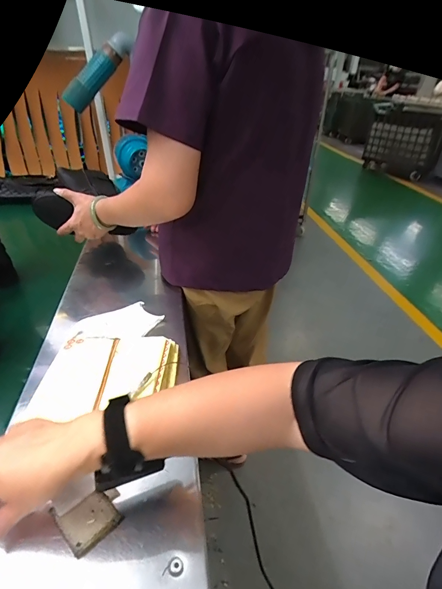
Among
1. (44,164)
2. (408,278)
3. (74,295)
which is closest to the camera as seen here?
(74,295)

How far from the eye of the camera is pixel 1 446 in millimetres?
310

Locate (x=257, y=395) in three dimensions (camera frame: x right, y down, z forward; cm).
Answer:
(3.5, 9.4, 31.3)

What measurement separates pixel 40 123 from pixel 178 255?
0.97 meters

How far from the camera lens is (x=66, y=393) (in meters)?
0.46

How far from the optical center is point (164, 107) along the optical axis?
476 mm

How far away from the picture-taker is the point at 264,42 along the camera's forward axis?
495mm

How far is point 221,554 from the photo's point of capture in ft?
3.10

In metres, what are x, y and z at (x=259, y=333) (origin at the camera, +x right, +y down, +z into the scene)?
(0.115, 0.118, 1.004)

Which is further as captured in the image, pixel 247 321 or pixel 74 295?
pixel 247 321

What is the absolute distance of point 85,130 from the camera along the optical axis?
1.27 meters

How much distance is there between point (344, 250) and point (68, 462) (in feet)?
8.77

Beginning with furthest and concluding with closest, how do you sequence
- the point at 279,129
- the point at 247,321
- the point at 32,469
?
the point at 247,321, the point at 279,129, the point at 32,469

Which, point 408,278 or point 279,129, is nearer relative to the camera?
point 279,129

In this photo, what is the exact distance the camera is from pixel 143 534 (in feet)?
1.12

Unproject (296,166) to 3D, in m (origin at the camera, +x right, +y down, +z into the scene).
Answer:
(0.155, -0.262, 0.686)

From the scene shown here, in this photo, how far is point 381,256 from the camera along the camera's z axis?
266.1 cm

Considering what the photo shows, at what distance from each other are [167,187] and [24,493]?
427mm

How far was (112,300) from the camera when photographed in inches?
31.46

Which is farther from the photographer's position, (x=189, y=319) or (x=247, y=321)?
(x=247, y=321)

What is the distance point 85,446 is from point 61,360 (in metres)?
0.25

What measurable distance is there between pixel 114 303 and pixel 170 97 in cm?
48.0

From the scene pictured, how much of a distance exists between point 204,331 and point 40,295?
0.96 meters
